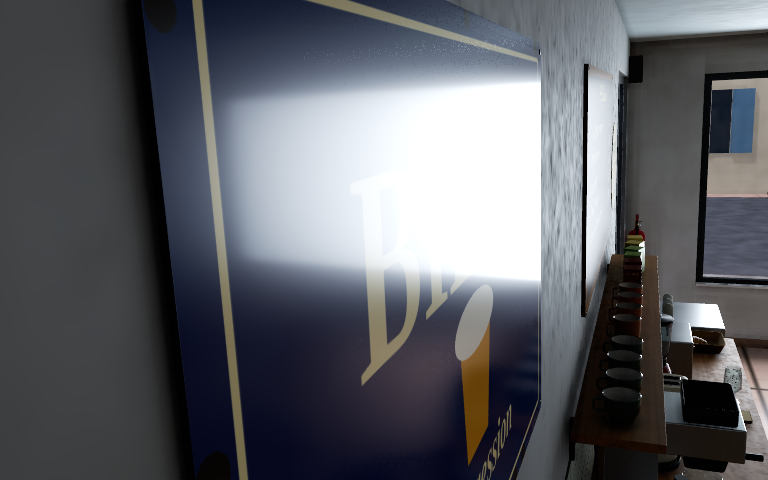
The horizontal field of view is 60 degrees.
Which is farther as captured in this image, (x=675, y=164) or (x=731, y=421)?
(x=675, y=164)

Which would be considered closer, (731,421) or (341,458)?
(341,458)

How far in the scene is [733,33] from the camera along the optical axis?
5408 millimetres

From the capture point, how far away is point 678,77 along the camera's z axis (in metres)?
5.763

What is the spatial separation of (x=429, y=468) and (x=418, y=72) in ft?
1.025

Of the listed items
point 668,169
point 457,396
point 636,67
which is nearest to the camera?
point 457,396

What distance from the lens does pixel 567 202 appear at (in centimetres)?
150.0

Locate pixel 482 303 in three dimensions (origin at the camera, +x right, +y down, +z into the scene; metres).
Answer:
(0.104, 0.067, 0.708)

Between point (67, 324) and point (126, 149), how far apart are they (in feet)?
0.199

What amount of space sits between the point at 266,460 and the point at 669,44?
6233mm

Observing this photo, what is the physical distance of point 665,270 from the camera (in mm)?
6116

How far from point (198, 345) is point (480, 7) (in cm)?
53.9

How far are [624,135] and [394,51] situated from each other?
552.1 centimetres

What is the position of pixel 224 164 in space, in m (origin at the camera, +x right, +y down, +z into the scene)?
(-0.064, -0.030, 0.269)

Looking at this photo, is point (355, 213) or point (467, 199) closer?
point (355, 213)

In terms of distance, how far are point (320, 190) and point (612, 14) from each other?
120.23 inches

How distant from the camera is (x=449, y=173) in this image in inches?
22.66

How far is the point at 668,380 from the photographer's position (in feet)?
9.008

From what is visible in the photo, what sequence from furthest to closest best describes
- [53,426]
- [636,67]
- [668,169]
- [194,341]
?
[668,169]
[636,67]
[194,341]
[53,426]

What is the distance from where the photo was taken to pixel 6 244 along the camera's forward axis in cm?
18.4

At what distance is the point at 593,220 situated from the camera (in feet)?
6.844

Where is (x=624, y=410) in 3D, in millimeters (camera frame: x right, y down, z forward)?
(560, 397, 1564)

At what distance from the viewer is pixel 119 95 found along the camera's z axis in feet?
0.727
